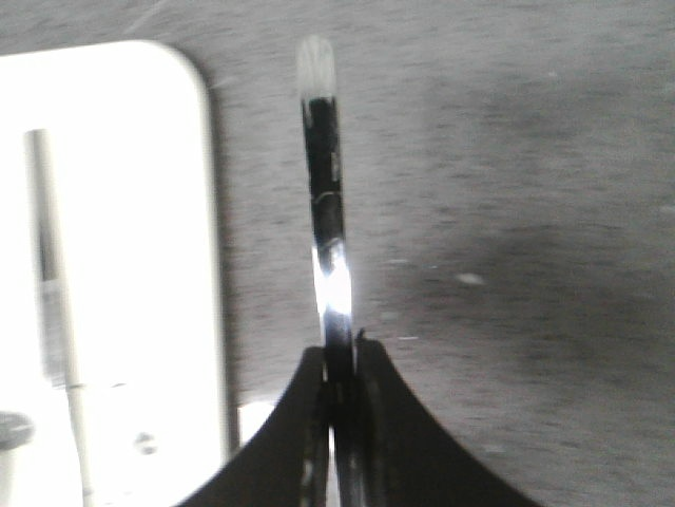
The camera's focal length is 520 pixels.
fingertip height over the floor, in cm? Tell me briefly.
The drop is 11.1 cm.
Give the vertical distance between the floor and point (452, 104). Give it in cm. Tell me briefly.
Its height is 0.0 cm.
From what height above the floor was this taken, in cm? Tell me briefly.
It's 22.9 cm up.
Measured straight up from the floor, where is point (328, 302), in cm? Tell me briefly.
Its height is 12.5 cm.
